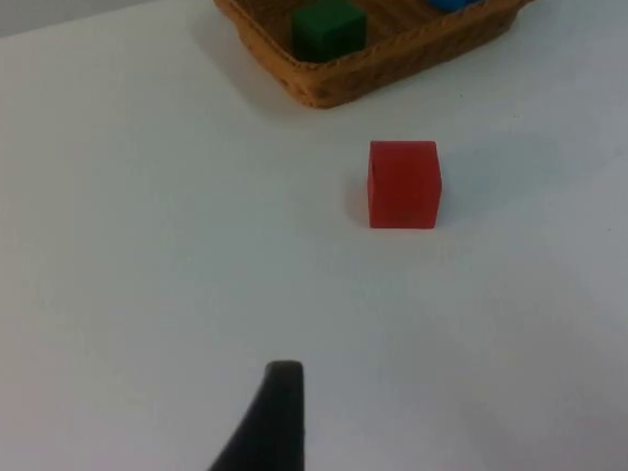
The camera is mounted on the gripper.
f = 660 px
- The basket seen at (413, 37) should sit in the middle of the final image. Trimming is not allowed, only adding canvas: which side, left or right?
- Right.
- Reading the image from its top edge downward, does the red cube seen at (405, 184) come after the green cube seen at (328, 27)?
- Yes.
